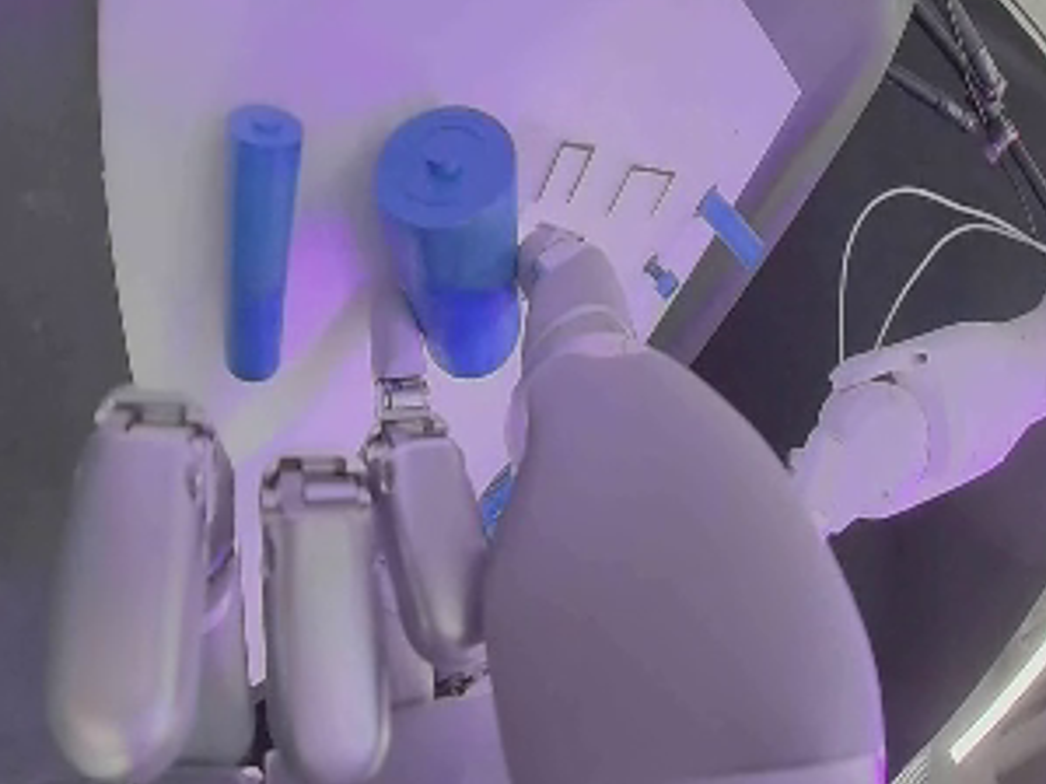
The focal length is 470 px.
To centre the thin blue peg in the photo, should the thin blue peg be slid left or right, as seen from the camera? Right
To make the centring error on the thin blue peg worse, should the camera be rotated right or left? Right
